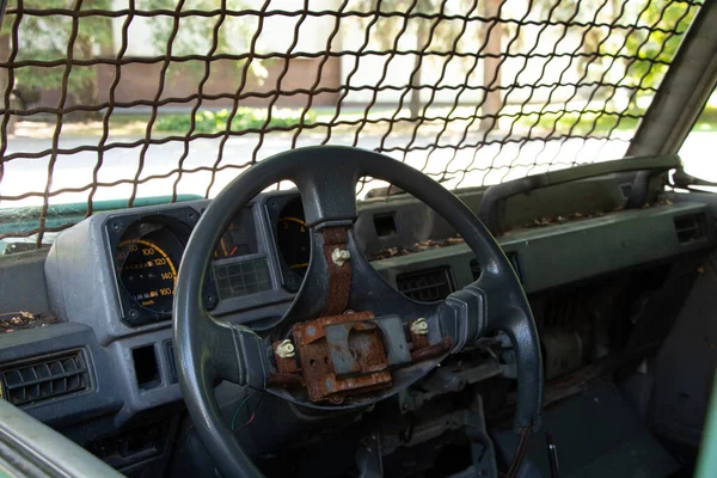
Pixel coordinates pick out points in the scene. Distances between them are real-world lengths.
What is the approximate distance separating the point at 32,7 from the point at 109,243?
594 mm

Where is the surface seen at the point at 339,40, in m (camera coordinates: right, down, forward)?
(-0.06, -0.66, 2.80)

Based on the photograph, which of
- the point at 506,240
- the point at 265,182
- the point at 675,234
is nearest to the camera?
the point at 265,182

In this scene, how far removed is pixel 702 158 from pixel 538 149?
86 cm

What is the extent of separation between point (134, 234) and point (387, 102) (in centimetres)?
162

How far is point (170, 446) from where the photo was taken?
2107 millimetres

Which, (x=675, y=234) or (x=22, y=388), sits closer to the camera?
(x=22, y=388)

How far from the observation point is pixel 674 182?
3.62 meters

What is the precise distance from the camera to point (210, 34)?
242 centimetres

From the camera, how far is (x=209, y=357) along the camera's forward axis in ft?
5.07

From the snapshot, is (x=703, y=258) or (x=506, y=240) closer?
(x=506, y=240)

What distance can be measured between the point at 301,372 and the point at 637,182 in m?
2.26

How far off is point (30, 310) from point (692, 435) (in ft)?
8.74

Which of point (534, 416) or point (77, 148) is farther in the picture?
point (77, 148)

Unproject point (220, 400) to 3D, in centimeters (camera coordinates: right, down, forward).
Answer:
(-32, 38, 198)

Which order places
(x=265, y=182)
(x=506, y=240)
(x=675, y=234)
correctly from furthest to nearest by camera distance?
(x=675, y=234) > (x=506, y=240) > (x=265, y=182)

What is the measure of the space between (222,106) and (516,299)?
4.67 ft

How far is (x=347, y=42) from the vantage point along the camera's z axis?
113 inches

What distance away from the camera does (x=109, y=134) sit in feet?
7.63

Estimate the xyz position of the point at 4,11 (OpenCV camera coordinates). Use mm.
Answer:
(-762, -490, 1828)

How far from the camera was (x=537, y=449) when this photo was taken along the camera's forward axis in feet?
10.4

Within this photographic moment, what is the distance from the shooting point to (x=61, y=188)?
7.56ft

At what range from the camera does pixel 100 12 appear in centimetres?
213
